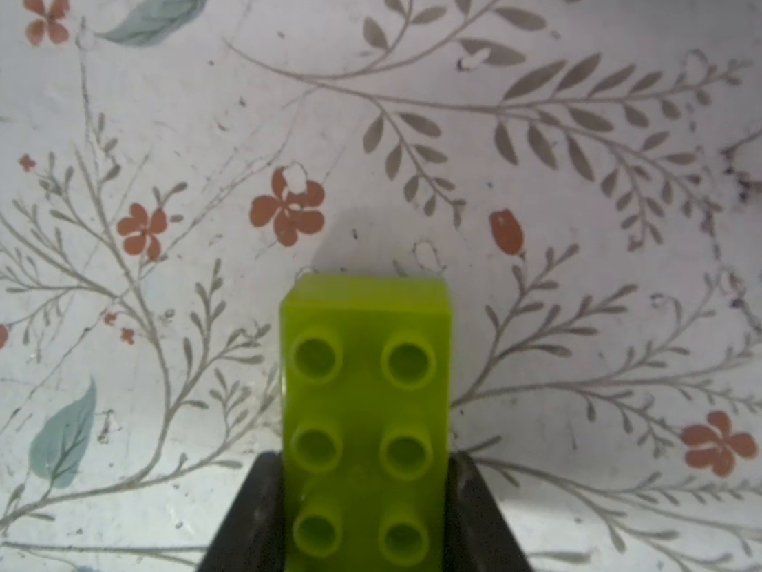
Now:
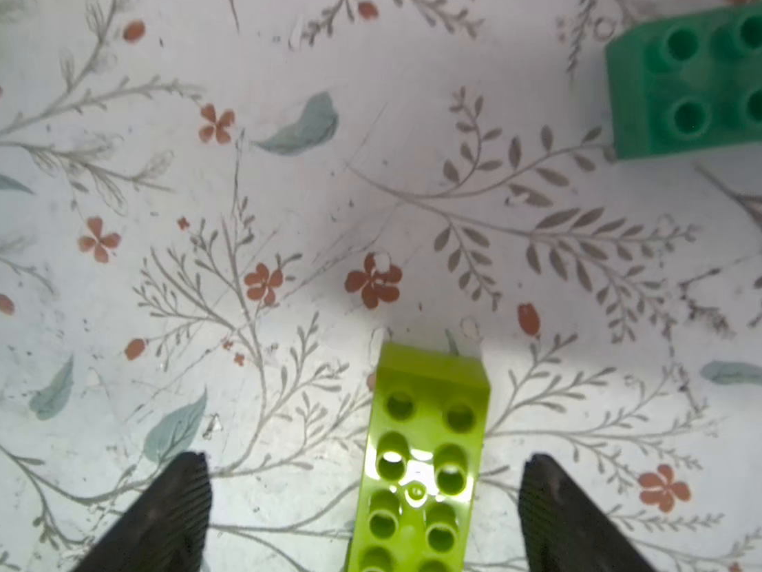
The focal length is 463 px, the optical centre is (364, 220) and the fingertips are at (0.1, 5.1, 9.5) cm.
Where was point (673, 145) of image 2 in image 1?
out of view
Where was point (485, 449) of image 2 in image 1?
[463, 415]
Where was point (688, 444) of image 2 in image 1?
[750, 379]
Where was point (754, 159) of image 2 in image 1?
out of view
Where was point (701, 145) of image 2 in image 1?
out of view
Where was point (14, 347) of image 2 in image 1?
out of view
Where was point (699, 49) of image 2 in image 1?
out of view
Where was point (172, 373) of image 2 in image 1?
[47, 363]
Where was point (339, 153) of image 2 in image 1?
[215, 31]
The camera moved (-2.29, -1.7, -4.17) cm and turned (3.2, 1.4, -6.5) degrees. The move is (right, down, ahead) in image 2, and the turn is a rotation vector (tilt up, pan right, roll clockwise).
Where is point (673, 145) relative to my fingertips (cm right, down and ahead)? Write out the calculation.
Same point in image 1: out of view, so can't triangulate
Estimated depth ≈ 11.4 cm
Right of the camera = (x - centre x) * depth / focal length = (673 - 364) * 11.4 / 463 = 7.6 cm
Down from the camera = (y - centre y) * depth / focal length = (145 - 220) * 11.4 / 463 = -1.8 cm
Offset = (right, down, depth) - fingertips = (7.6, -1.8, 11.4) - (0.1, 5.1, 9.5) = (7.5, -6.9, 1.9) cm
Between the fingers? no
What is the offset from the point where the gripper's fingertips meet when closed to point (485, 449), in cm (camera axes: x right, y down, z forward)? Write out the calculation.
Same point in image 1: (463, 415)
Lens distortion: small
Without the rotation = (463, 415) rotated by (-3.2, -1.4, 6.5) degrees = (429, 455)
Shift in x = 429 - 485 = -56 px
Pixels from centre = 429 - 364 = 65 px
Depth = (focal length * move right - pixels from centre * move ahead) / shift = (463 * (-2.29) - 65 * (-4.17)) / (-56) = (-1060.27 - (-271.05)) / (-56) = -789.22 / (-56) = 14.1 cm
Right of the camera ≈ 3.7 cm
Down from the camera ≈ 6.5 cm
Offset = (right, down, depth) - fingertips = (3.7, 6.5, 14.1) - (0.1, 5.1, 9.5) = (3.6, 1.4, 4.6) cm
Between the fingers? no
